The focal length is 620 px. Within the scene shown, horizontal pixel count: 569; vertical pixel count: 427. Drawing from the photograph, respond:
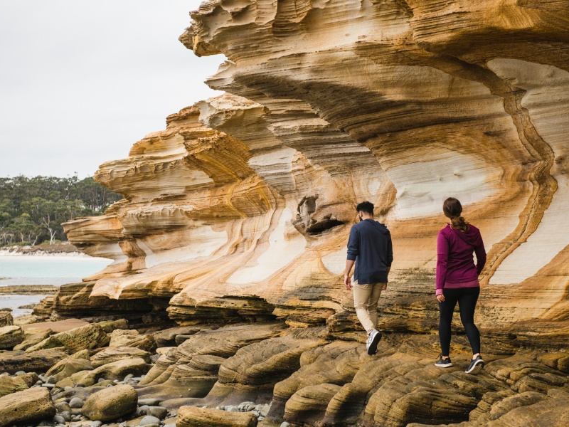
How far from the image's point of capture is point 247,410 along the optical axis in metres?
6.92

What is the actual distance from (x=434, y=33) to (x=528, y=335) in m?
2.92

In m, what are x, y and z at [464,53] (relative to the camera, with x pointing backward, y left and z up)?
(-6.06, -1.77, 1.57)

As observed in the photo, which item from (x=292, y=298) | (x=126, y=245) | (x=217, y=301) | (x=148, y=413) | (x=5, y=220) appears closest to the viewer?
(x=148, y=413)

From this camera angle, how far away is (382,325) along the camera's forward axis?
712cm

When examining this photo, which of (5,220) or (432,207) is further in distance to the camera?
(5,220)

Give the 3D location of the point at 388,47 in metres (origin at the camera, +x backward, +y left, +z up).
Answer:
(-6.55, -1.11, 1.77)

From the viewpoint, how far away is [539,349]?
557 centimetres

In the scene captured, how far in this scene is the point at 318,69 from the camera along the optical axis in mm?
7170

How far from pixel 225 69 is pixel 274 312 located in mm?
3772

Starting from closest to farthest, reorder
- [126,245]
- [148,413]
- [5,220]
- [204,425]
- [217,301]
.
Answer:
[204,425], [148,413], [217,301], [126,245], [5,220]

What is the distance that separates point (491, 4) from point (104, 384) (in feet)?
22.9

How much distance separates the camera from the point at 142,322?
15775 mm

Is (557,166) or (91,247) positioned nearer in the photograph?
(557,166)

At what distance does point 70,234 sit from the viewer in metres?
21.0

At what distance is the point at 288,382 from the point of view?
21.8 feet

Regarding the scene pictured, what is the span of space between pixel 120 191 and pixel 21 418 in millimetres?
12174

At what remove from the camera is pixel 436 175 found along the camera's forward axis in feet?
26.4

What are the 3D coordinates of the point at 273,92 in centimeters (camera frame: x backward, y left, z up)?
(-797, 14, 157)

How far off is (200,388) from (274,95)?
3.96 m

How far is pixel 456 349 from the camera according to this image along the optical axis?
621 centimetres

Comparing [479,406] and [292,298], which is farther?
[292,298]

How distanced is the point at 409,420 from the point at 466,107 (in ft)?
12.4
